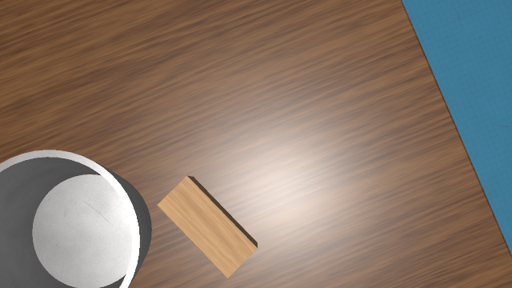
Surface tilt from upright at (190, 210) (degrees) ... 90 degrees
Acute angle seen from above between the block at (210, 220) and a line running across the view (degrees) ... 46 degrees
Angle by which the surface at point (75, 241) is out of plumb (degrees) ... 90 degrees
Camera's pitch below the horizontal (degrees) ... 86 degrees
